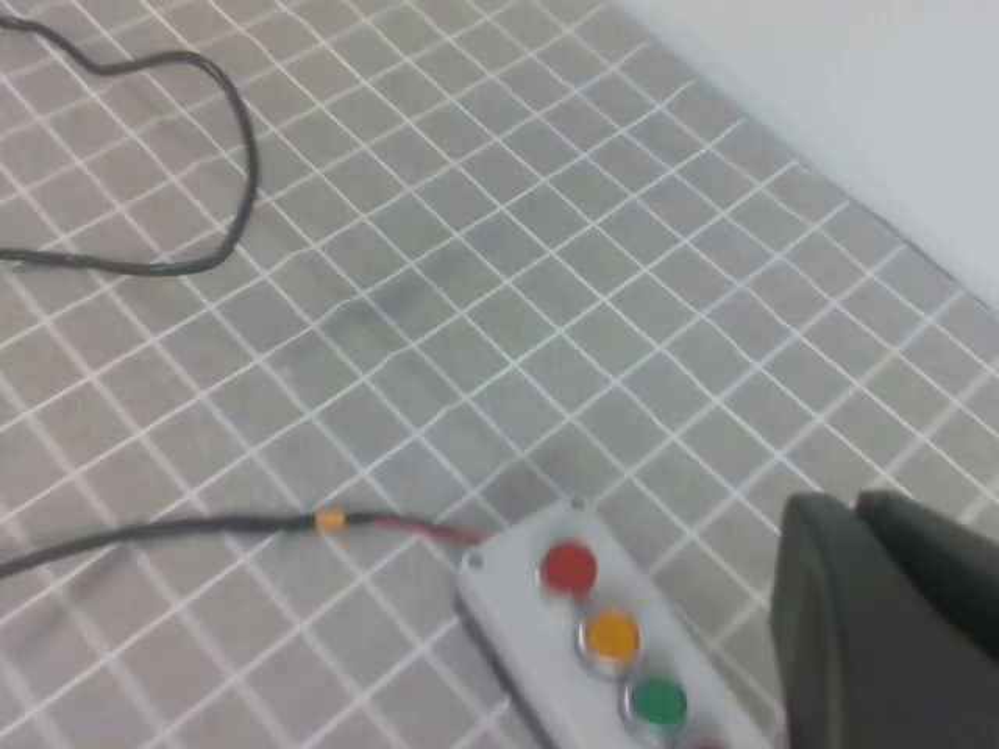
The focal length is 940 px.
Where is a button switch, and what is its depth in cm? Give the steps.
Location: (567, 573)
Edges: (539, 569), (595, 569)
Size in pixels = 595 - 539 = 56 px
True size ≈ 2.5 cm
Distance from the camera = focal length × true size / size in pixels = 940 × 2.5 / 56 = 42.0 cm
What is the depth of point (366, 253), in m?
0.61
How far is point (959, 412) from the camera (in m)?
0.58
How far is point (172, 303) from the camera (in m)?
0.57
